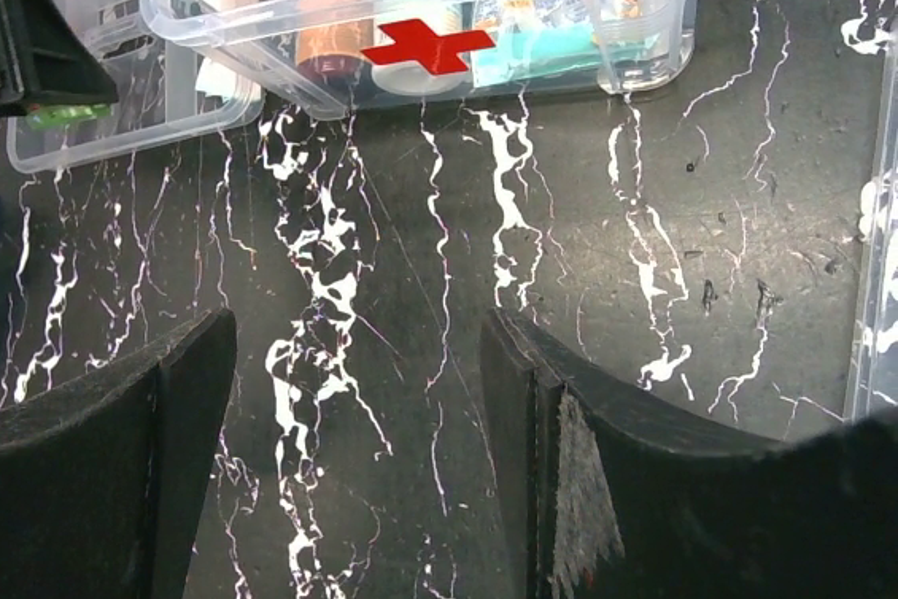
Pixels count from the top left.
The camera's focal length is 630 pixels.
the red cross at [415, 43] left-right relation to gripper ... Right.
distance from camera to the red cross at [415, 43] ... 262 mm.
